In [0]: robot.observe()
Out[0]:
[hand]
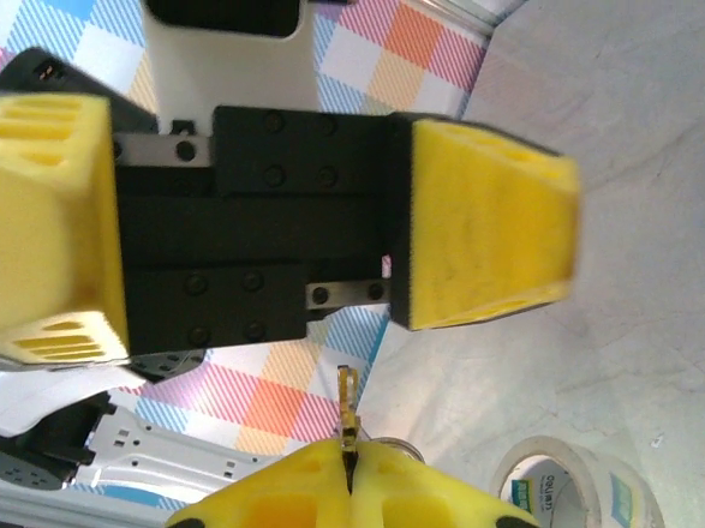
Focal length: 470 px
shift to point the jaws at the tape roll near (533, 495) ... 13.8 cm right, 21.3 cm down
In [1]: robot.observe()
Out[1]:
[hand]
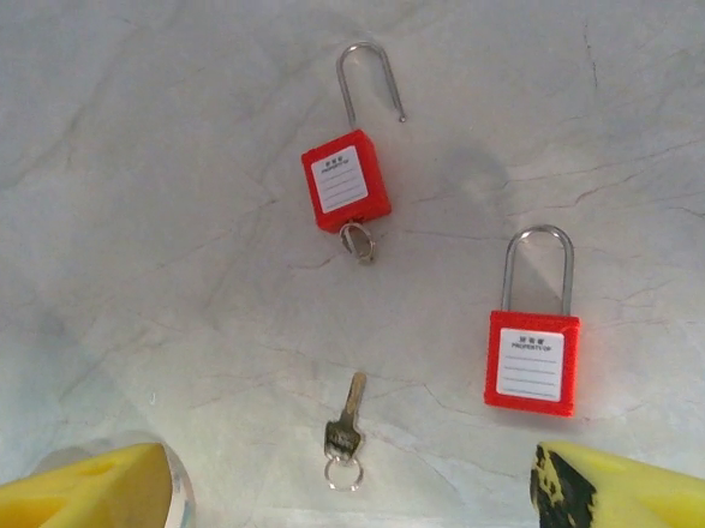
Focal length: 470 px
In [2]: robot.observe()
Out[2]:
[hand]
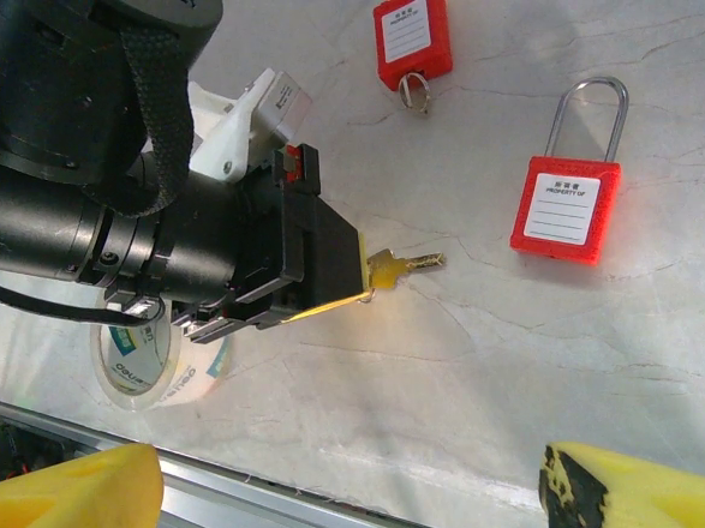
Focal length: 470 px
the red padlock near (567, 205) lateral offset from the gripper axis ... 10.1 cm right
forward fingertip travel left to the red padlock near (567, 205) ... 14.2 cm
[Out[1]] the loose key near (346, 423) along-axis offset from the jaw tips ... 13.8 cm
